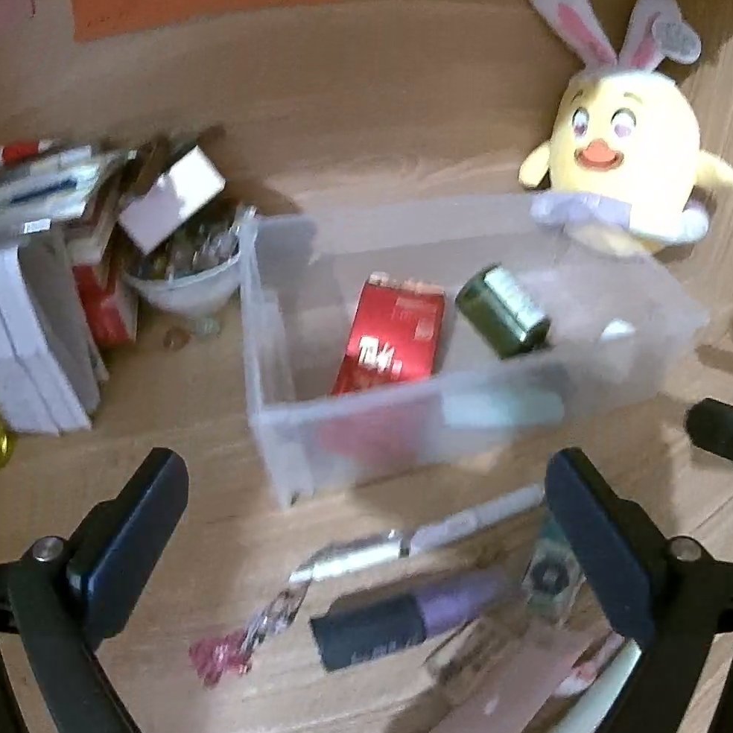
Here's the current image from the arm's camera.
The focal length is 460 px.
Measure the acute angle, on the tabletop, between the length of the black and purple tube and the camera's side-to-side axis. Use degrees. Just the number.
19
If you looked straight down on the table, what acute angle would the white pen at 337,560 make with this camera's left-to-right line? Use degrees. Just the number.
16
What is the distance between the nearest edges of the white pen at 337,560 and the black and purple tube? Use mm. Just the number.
24
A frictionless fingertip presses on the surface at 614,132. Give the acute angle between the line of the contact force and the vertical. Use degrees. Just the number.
71
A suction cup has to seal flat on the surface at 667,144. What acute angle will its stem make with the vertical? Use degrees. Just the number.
62
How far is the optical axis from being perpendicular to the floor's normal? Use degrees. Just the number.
47
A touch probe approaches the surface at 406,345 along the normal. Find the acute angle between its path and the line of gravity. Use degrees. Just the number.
19
